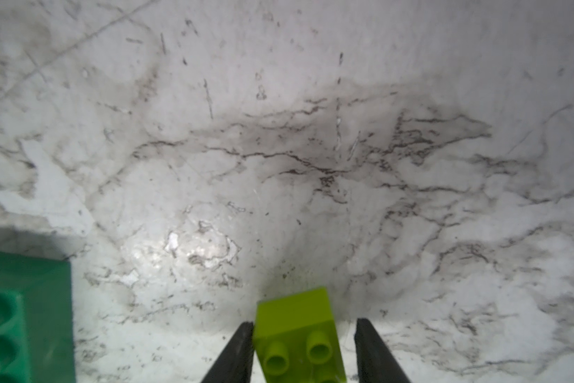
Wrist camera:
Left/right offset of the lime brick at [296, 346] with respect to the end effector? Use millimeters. Left by 3mm.
